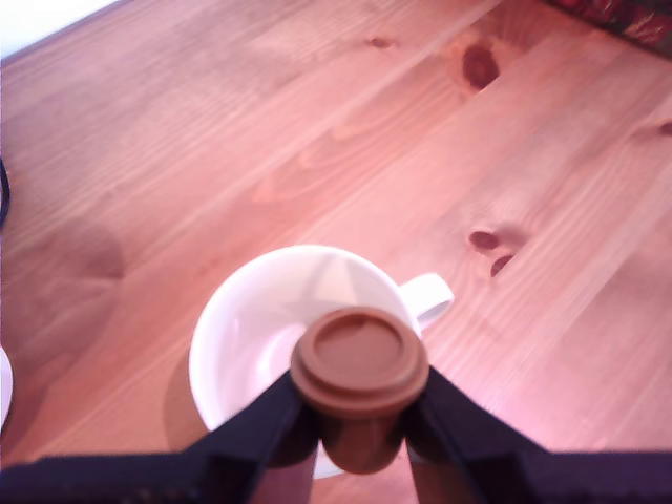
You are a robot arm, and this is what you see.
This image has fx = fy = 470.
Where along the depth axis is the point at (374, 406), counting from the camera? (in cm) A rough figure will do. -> 9 cm.
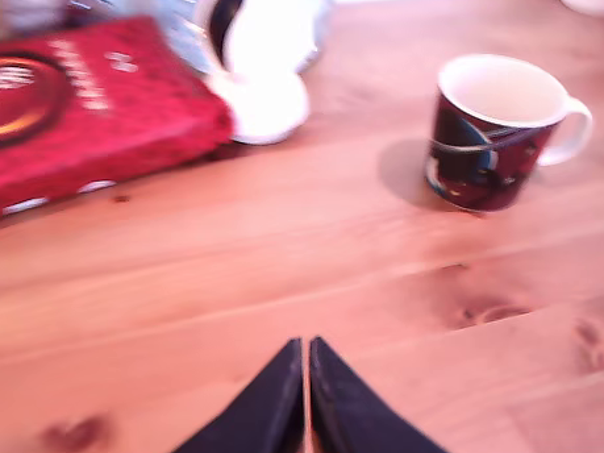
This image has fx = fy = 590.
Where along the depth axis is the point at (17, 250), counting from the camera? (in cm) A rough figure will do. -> 37 cm.
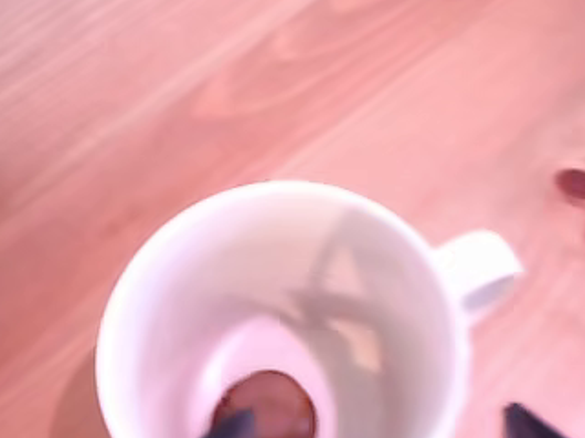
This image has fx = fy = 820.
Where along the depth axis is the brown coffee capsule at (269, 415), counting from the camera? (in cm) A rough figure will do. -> 25 cm.
